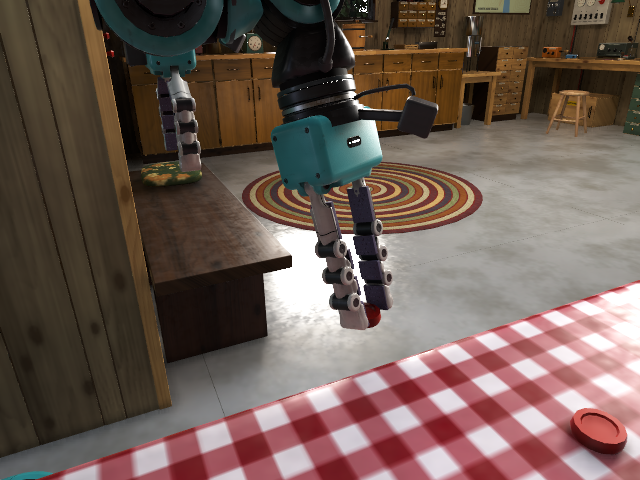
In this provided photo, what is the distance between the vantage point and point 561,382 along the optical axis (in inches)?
13.42

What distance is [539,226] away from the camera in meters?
2.630

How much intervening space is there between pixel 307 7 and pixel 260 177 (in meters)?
3.378

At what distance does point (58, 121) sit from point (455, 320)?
145.2 centimetres

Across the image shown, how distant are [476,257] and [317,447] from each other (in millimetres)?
2129

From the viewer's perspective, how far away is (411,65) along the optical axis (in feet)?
15.915

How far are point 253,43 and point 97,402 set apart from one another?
3683mm

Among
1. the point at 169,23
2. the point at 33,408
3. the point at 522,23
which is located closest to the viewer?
the point at 169,23

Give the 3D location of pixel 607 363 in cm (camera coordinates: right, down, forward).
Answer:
(22.6, 9.7, 36.0)

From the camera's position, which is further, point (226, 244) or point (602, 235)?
point (602, 235)

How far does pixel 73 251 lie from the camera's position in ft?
3.618

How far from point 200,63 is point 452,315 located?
323.3 centimetres

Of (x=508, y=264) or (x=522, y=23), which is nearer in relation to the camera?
(x=508, y=264)

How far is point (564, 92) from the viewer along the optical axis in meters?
4.932

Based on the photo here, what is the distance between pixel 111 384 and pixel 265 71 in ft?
11.623

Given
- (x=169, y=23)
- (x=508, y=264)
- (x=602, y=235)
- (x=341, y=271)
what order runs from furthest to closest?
(x=602, y=235) → (x=508, y=264) → (x=341, y=271) → (x=169, y=23)

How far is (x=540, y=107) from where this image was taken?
21.326 ft

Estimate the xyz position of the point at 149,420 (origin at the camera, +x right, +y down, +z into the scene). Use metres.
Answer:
(-0.492, 0.521, 1.322)

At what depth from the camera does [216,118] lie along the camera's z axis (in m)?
4.189

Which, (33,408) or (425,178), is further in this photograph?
(425,178)

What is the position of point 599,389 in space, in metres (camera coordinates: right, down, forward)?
(0.204, 0.109, 0.334)

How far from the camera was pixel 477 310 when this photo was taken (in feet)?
5.999

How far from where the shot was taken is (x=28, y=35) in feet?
3.018
